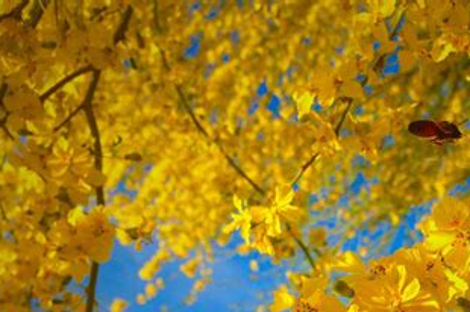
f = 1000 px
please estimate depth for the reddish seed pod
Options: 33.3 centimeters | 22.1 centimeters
33.3 centimeters
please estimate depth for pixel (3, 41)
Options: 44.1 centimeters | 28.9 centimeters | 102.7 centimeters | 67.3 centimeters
44.1 centimeters
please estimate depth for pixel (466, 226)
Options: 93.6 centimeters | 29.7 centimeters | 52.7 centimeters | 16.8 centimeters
29.7 centimeters
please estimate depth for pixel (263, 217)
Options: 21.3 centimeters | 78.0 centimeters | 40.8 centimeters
40.8 centimeters
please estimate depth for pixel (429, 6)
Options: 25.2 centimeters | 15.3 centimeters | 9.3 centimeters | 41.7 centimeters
41.7 centimeters
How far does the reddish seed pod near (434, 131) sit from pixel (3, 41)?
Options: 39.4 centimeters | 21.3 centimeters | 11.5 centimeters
21.3 centimeters
